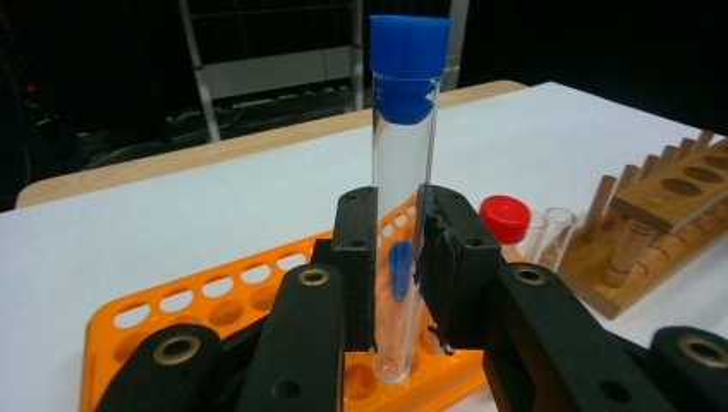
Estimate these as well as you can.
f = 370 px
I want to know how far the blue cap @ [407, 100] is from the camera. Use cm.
It's about 6.6 cm away.

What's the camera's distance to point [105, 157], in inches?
Approximately 66.2 in.

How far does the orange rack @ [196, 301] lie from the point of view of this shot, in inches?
Maybe 8.2 in.

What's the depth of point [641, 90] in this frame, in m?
Maybe 0.998 m.

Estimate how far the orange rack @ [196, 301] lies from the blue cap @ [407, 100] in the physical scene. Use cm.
It's about 18.9 cm.

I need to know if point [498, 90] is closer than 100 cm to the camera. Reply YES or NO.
YES

